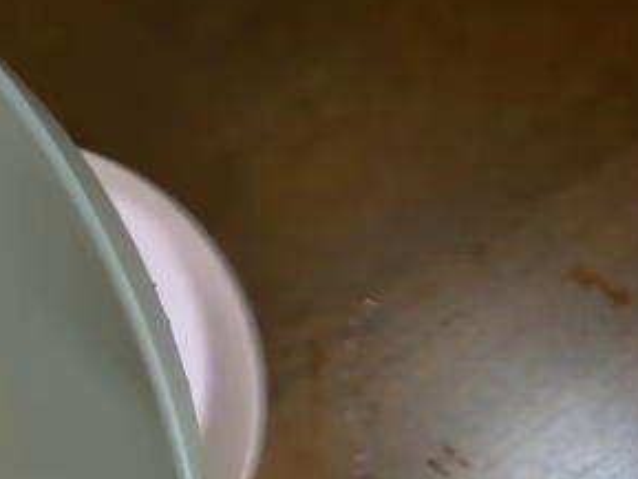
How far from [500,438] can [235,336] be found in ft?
0.386

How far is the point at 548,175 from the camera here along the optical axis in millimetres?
313

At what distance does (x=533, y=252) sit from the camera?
1.015 ft

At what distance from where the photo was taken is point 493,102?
30.9 centimetres

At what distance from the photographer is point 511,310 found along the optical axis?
1.005ft

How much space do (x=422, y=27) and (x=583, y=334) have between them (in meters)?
0.142

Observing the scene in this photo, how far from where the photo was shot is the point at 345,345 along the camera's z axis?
290mm

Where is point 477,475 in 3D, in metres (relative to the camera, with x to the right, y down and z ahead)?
(0.063, 0.096, 0.299)

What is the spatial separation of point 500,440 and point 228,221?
14.2 centimetres

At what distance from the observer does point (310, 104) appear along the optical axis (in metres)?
0.292

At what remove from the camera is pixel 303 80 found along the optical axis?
29.2cm

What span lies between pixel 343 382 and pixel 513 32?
0.159 m

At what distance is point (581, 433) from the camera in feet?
1.017

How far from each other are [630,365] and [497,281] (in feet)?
0.218

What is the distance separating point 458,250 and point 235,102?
108mm

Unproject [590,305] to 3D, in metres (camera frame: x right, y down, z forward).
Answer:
(0.109, 0.028, 0.314)

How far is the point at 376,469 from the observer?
0.290m

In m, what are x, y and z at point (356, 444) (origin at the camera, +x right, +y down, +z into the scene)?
(0.014, 0.082, 0.289)
